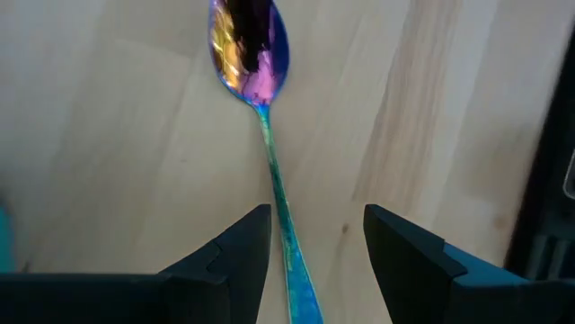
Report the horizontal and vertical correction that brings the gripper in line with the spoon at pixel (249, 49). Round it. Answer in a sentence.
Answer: Lining the jaws up with the spoon at pixel (249, 49) requires a translation of 3 centimeters to the left and 6 centimeters up.
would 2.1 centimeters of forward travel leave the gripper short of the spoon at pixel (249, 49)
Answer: yes
